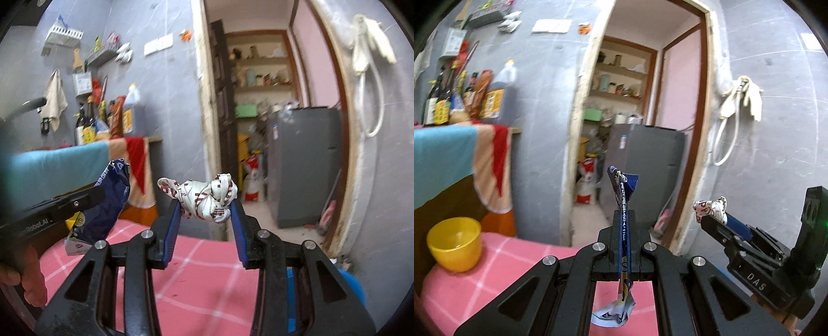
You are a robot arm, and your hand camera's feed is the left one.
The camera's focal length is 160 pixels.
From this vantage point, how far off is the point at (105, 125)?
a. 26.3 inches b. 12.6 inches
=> a. 26.3 inches
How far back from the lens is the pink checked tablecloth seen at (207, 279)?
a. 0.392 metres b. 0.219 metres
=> b. 0.219 metres
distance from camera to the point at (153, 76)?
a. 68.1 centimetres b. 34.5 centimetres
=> a. 68.1 centimetres
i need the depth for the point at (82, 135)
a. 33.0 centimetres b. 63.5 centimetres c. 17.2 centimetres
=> b. 63.5 centimetres
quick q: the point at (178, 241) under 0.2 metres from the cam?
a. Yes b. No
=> b. No
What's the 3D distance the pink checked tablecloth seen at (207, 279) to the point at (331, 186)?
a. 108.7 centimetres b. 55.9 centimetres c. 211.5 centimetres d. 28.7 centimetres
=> a. 108.7 centimetres
